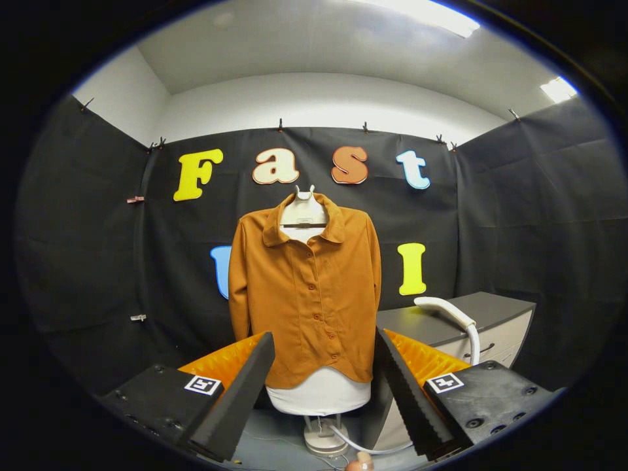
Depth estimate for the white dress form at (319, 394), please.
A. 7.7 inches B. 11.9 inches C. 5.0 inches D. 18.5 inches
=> D
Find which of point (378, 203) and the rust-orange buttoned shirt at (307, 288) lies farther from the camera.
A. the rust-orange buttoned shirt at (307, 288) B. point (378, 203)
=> B
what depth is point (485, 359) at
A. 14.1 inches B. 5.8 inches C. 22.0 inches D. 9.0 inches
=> A
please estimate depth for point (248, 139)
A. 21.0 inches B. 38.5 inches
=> B
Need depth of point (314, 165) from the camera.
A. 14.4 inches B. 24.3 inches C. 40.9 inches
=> C
